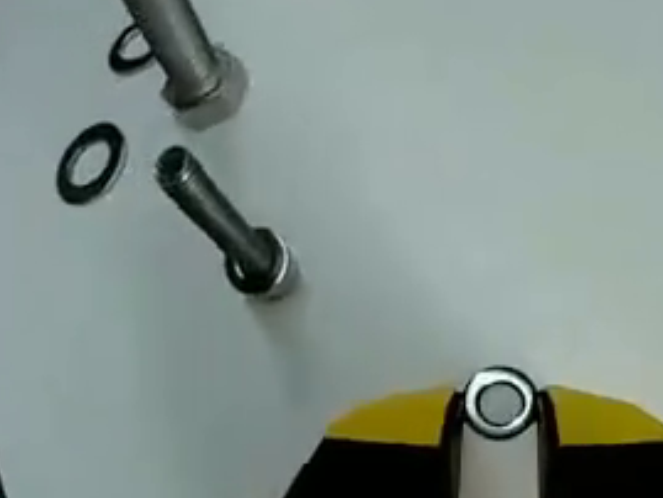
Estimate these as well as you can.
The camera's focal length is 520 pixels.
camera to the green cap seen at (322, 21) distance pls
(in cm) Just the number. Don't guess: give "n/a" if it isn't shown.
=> n/a
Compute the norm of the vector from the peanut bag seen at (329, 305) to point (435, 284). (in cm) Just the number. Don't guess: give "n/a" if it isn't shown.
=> n/a
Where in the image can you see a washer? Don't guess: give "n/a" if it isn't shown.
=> (504, 403)
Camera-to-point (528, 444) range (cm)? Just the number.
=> 12.2
